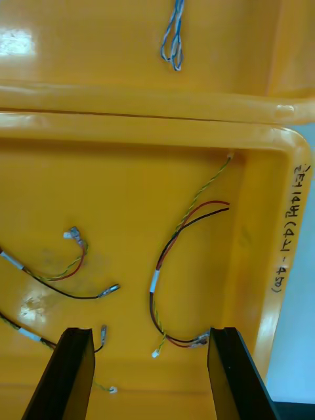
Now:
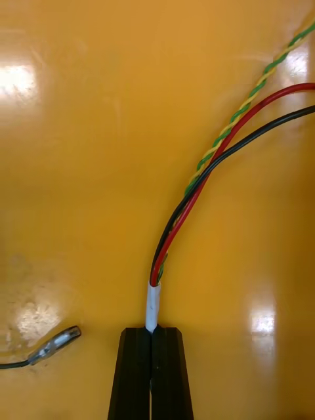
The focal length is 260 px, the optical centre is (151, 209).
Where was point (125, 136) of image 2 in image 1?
[145, 214]
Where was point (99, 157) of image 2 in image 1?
[135, 221]
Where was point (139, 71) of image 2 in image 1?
[153, 194]
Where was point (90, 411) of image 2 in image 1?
[119, 322]
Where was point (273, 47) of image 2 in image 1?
[199, 190]
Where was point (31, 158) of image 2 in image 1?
[110, 219]
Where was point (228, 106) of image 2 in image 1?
[183, 207]
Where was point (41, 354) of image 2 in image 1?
[104, 293]
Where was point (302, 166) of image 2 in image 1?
[209, 229]
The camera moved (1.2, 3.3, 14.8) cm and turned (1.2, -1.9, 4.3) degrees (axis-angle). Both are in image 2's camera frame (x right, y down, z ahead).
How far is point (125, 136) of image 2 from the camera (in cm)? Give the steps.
Match in image 1: (145, 214)
Lens distortion: small
Corrected for the turn = (145, 214) rotated by (-1.2, 1.9, -4.3) degrees = (154, 220)
Shift in y = 220 - 136 = 84 px
Pixels from centre = 220 - 209 = 11 px
Depth = (focal length * move down - pixels from centre * move ahead) / shift = (260 * 3.3 - 11 * 14.8) / 84 = (858 - 162.8) / 84 = 695.2 / 84 = 8.3 cm
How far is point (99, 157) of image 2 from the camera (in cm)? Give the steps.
Match in image 1: (135, 221)
Lens distortion: small
Corrected for the turn = (135, 221) rotated by (-1.2, 1.9, -4.3) degrees = (145, 227)
Shift in y = 227 - 157 = 70 px
Pixels from centre = 227 - 209 = 18 px
Depth = (focal length * move down - pixels from centre * move ahead) / shift = (260 * 3.3 - 18 * 14.8) / 70 = (858 - 266.4) / 70 = 591.6 / 70 = 8.5 cm
